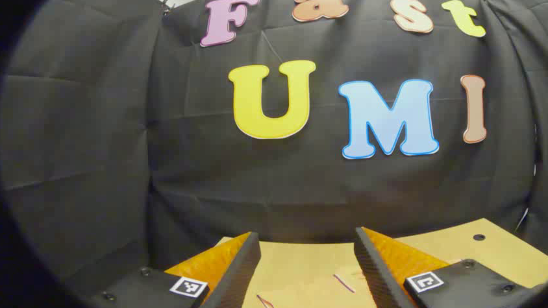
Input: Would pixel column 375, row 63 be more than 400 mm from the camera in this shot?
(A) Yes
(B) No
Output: (A) Yes
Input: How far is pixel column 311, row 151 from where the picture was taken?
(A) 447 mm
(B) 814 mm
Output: (B) 814 mm
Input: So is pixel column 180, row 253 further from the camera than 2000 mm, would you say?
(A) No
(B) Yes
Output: (A) No
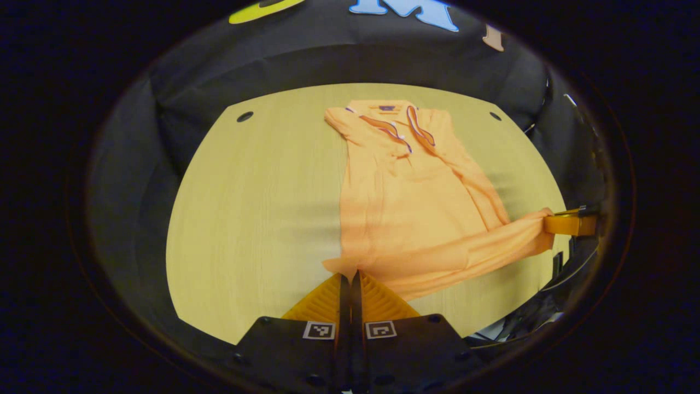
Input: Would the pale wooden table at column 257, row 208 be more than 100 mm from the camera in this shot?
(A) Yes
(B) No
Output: (A) Yes
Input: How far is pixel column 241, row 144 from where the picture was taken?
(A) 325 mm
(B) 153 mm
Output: (A) 325 mm
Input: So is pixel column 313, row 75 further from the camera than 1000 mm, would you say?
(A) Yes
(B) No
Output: (B) No
